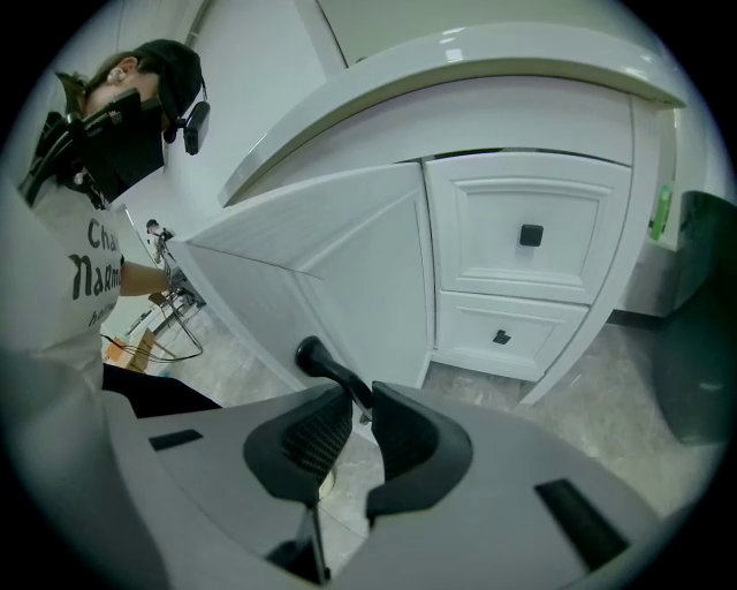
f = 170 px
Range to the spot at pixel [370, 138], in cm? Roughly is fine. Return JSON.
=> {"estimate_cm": 20}
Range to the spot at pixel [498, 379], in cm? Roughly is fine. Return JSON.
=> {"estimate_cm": 49}
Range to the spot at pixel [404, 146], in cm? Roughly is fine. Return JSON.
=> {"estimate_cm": 19}
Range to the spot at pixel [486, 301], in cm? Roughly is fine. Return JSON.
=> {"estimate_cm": 27}
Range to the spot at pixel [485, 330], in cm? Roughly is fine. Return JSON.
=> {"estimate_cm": 31}
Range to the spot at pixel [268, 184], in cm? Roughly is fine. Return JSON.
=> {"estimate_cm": 34}
